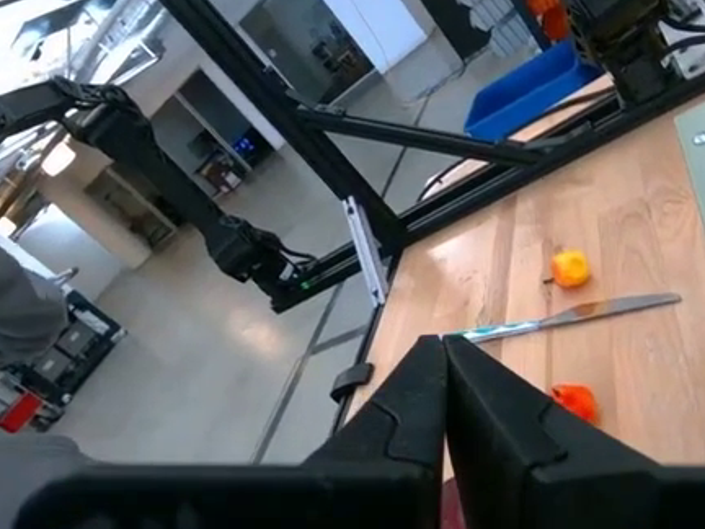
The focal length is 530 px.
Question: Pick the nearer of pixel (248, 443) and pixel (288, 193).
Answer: The nearer one is pixel (248, 443).

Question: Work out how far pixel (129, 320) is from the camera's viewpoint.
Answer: 17.7 ft.

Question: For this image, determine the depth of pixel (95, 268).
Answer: Its depth is about 17.3 ft.

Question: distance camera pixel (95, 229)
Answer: That's 17.2 ft.

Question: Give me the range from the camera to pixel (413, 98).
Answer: Depth: 15.5 ft.

